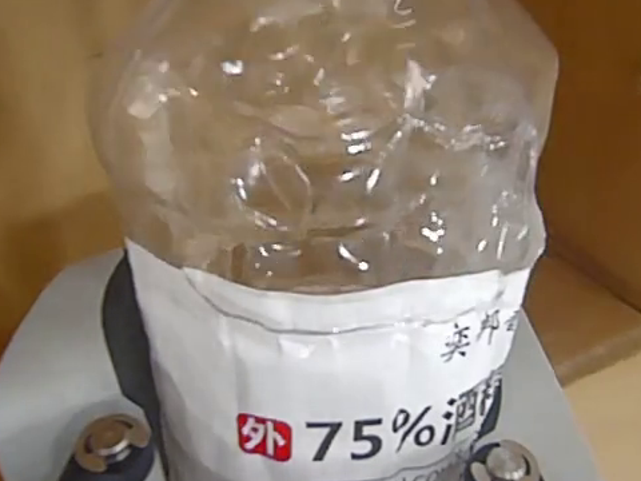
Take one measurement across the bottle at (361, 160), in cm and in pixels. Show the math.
Real span ≈ 5.9 cm
Opposite edges: (94, 138), (536, 175)
Span in pixels = √((536 − 94)² + (175 − 138)²) = 444 px
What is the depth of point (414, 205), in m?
0.078
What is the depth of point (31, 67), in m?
0.246
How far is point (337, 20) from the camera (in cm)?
7.6
